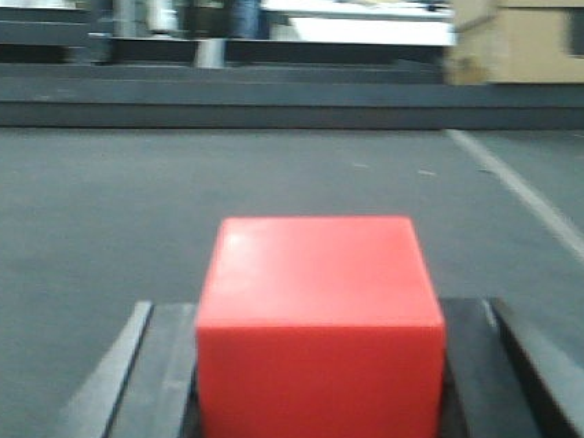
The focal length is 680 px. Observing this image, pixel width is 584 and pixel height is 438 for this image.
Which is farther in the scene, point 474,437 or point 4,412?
point 4,412

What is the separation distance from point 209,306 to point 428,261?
0.66m

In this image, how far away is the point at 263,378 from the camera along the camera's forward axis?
0.10 m

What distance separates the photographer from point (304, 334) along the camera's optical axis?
3.64 inches

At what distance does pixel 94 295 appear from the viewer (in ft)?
2.14

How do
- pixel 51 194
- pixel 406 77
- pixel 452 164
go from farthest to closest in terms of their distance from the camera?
pixel 406 77 > pixel 452 164 > pixel 51 194

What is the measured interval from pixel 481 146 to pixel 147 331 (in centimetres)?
104.0

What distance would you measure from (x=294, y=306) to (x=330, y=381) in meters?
0.01

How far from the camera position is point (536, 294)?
681 mm

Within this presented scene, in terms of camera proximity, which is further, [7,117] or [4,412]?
[7,117]

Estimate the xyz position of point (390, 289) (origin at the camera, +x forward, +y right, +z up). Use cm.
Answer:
(9.8, 1.4, -1.0)

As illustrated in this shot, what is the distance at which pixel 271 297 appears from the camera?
97 millimetres

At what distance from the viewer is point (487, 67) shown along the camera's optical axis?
3.778 feet

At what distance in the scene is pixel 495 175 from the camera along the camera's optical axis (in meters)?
0.97

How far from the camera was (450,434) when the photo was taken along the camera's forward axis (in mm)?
129

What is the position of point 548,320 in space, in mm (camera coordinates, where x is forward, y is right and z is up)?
(640, 239, -94)

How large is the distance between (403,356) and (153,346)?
0.04 m

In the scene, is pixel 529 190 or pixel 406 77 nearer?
pixel 529 190

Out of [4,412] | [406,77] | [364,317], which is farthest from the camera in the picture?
[406,77]

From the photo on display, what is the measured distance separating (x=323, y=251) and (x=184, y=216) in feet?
2.36

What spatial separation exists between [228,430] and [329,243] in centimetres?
3.2

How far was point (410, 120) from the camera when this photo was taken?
1.15 meters

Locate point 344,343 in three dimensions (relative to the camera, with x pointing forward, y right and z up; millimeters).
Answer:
(93, 7, -17)
